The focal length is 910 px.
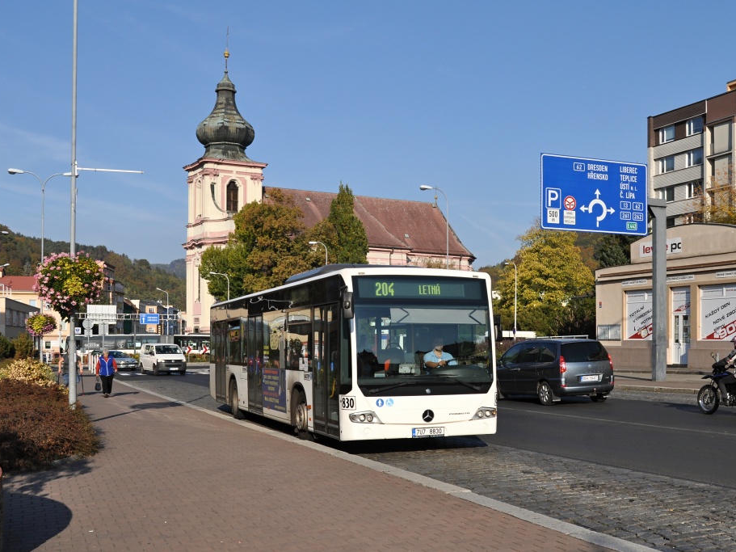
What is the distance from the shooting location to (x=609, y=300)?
4733cm

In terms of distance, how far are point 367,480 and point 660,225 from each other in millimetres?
25006

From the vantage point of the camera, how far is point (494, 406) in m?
13.3

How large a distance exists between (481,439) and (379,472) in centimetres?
494

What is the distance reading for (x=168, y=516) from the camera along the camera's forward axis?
8.32 metres

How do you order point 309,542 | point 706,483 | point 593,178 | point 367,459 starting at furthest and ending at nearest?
point 593,178
point 367,459
point 706,483
point 309,542

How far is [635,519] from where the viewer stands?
8050 millimetres

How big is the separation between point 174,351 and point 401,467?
41539 mm

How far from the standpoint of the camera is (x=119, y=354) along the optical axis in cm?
5814

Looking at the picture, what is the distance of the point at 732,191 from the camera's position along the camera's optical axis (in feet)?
186

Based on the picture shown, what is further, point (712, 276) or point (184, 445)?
point (712, 276)

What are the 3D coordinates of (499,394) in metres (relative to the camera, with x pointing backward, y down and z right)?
(-25.30, 3.31, 3.67)

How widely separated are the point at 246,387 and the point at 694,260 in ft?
90.4

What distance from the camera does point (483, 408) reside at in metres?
13.2

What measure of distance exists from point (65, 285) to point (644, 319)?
32.2 m

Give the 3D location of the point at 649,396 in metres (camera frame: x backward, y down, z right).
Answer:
(-26.01, 3.46, 8.10)

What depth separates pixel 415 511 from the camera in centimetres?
829

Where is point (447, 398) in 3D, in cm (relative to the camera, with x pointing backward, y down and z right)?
(-1303, 175, 115)

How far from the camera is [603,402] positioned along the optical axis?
23324mm

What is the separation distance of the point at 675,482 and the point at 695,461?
2.05m

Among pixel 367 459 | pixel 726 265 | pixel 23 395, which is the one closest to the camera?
pixel 367 459

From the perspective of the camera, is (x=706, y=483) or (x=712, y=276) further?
(x=712, y=276)
